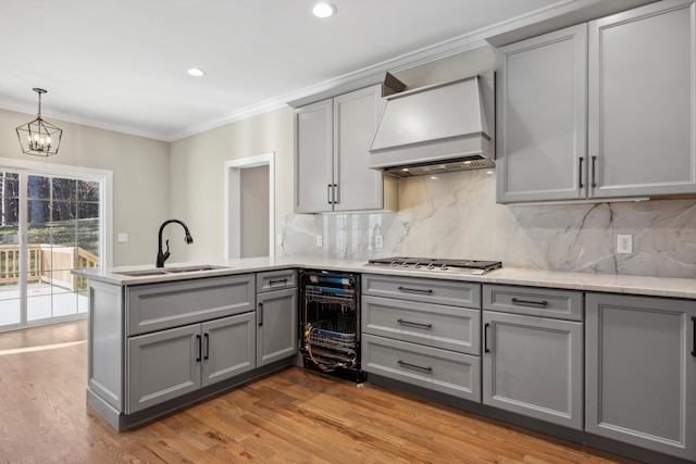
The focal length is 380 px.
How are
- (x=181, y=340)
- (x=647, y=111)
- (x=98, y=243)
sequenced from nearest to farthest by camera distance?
1. (x=647, y=111)
2. (x=181, y=340)
3. (x=98, y=243)

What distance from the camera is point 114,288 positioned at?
2.21m

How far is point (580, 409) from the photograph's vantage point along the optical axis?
6.58 ft

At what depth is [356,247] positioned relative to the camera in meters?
3.63

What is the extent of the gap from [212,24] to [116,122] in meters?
3.11

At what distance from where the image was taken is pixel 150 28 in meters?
2.81

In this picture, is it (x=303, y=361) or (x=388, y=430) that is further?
(x=303, y=361)

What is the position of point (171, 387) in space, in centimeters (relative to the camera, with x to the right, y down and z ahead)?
(-109, 96, 236)

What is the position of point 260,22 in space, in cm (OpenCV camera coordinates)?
(-63, -150, 274)

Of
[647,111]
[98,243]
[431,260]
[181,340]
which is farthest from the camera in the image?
[98,243]

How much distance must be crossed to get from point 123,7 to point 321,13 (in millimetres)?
1305

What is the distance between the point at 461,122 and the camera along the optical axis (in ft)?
8.39

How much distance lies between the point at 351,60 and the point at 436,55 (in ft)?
2.38

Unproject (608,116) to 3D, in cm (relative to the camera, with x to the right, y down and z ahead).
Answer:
(145, -64, 214)

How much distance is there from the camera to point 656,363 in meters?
1.82

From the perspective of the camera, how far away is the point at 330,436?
216 centimetres

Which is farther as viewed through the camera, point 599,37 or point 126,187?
point 126,187

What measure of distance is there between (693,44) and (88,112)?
5649 millimetres

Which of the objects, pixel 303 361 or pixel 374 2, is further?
pixel 303 361

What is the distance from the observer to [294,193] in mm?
3752

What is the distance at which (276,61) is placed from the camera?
11.0 feet

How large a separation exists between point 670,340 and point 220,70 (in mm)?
3791

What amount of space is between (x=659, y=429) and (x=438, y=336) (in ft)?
3.74
